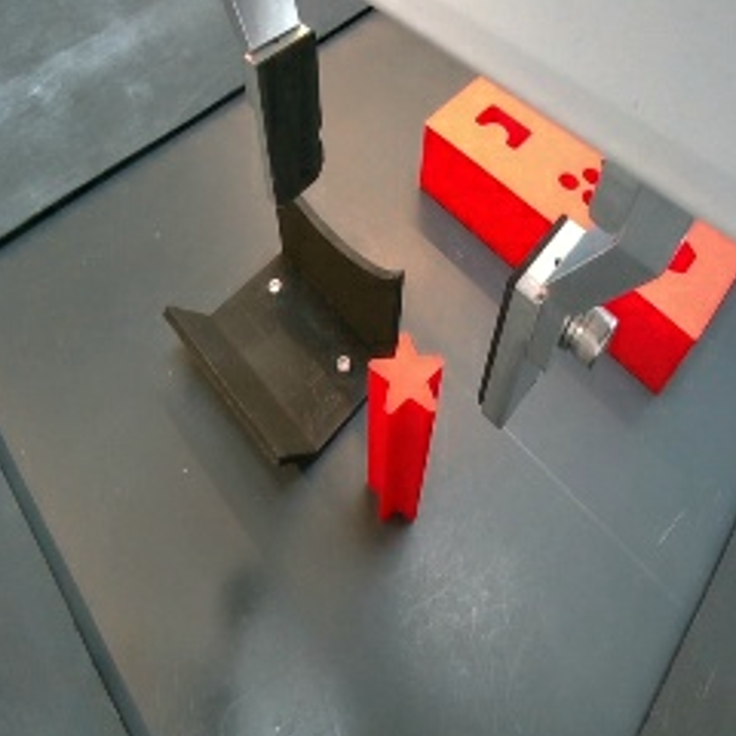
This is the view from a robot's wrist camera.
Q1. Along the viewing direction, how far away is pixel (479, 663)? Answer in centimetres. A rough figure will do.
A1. About 26 cm

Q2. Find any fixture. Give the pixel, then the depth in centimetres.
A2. (289, 357), 34 cm

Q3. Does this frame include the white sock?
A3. No

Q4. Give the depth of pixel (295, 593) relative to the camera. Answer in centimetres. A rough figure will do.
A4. About 28 cm

